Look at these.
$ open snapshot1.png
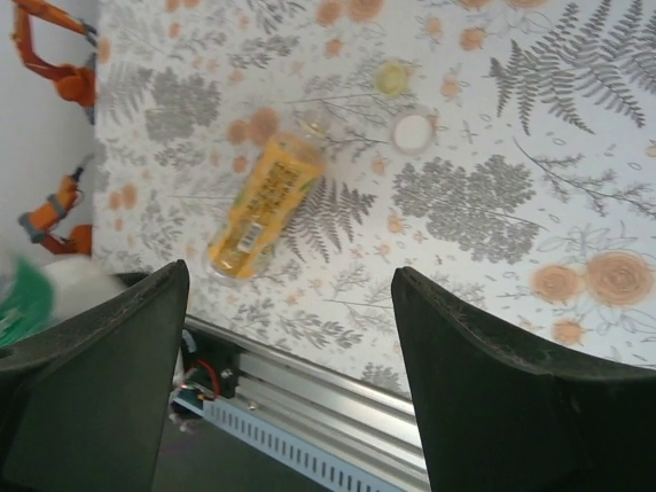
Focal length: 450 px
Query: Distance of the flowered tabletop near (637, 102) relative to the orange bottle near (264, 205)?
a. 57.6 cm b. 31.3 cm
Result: b. 31.3 cm
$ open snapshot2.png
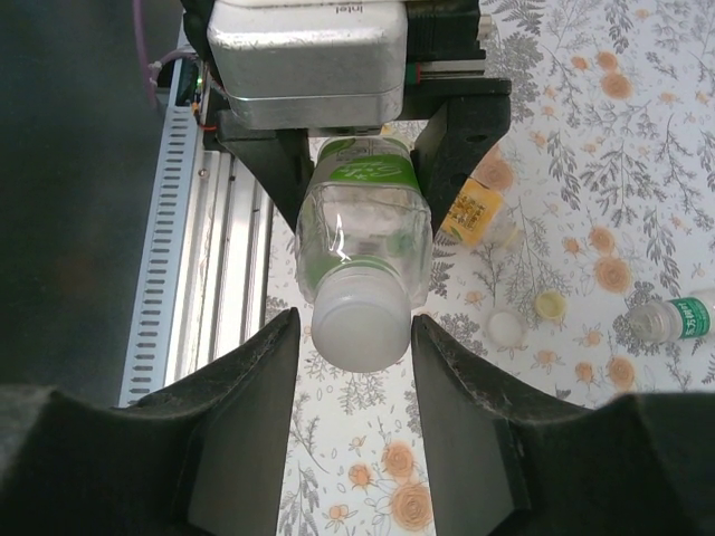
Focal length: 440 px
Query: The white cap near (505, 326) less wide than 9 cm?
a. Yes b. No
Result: a. Yes
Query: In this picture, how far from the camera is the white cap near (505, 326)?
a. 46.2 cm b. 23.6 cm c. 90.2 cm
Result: a. 46.2 cm
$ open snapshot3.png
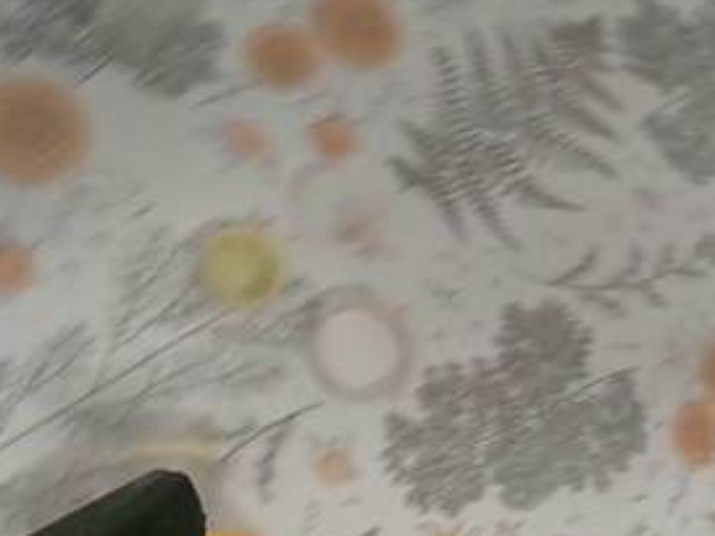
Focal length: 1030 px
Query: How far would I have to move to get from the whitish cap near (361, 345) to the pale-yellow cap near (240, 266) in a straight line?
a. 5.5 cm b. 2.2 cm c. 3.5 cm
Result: a. 5.5 cm
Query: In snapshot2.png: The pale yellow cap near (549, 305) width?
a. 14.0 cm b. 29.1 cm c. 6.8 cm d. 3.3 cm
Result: d. 3.3 cm
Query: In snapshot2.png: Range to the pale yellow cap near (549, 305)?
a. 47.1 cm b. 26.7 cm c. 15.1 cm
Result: a. 47.1 cm
